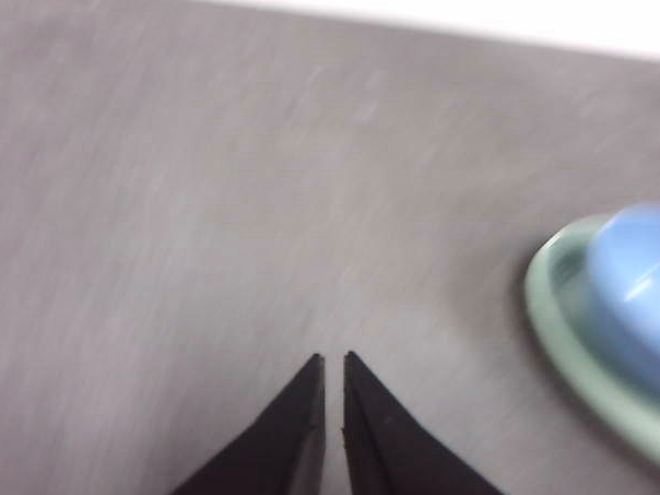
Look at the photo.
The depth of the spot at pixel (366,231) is 34.4 cm.
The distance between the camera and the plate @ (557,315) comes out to 29.4 cm.
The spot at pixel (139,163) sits 36.0 cm from the camera.
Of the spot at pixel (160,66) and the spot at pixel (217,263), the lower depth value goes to the spot at pixel (217,263).
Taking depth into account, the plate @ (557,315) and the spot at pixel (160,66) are 40.8 cm apart.
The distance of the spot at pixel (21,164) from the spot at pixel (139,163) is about 7.4 cm.
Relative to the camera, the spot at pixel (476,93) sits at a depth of 54.9 cm.
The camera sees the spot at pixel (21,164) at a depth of 33.9 cm.
